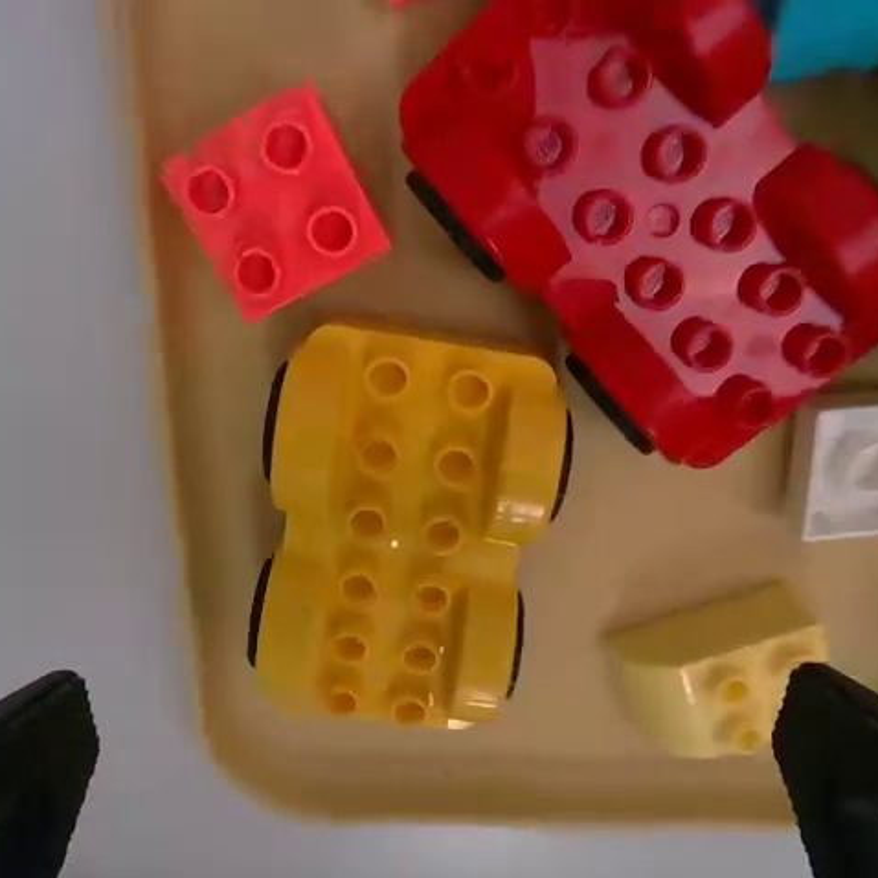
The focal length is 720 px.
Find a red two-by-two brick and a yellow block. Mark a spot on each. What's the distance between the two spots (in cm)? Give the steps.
Red two-by-two brick: at (269, 197), depth: about 13.3 cm
Yellow block: at (706, 669), depth: about 17.4 cm
Offset in the image plane: about 14.0 cm
Depth offset = 17.4 - 13.3 = 4.1 cm
Straight-line distance = sqrt(offset in the image plane^2 + depth offset^2) = sqrt(14.0^2 + 4.1^2) = 14.6 cm
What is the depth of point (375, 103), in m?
0.14
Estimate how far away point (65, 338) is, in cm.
16.6
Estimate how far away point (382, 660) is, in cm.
16.6
